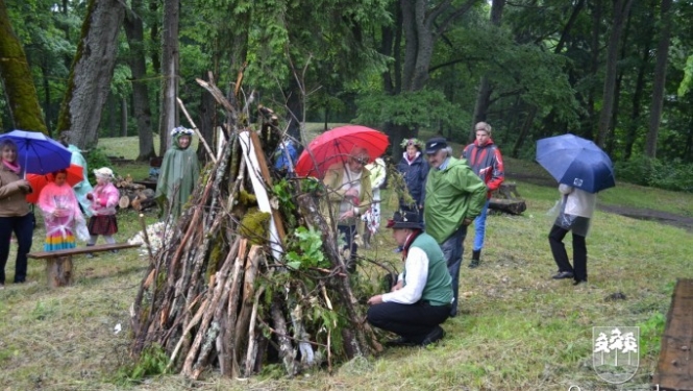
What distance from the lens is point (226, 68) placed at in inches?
649

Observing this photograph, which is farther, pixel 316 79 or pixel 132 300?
pixel 316 79

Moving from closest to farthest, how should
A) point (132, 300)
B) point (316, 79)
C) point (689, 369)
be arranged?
1. point (689, 369)
2. point (132, 300)
3. point (316, 79)

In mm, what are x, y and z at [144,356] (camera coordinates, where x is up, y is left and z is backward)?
(-1245, 1568, -5395)

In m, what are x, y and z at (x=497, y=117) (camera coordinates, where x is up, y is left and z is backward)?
(5.30, -10.25, -47.19)

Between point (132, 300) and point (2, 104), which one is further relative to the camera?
point (2, 104)

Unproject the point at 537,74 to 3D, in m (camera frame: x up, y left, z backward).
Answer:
(4.05, -6.38, -23.28)

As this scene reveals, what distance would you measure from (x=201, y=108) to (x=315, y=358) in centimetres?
1680

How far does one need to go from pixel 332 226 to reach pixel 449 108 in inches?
624

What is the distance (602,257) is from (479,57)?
1438 centimetres

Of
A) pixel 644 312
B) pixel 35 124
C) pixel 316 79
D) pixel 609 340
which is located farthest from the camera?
pixel 316 79

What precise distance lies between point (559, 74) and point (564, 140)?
16.8m

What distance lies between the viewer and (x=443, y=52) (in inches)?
1052

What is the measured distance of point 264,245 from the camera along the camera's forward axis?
5.63m

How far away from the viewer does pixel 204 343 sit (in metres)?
5.30

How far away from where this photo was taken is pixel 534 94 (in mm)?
23859

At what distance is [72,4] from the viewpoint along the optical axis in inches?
1161

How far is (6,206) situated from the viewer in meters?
8.55

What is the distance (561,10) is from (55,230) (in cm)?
2789

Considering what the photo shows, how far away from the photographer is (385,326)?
5801 millimetres

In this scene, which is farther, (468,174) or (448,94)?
(448,94)

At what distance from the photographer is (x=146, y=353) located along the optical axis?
5391 mm

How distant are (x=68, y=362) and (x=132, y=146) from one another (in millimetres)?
29402
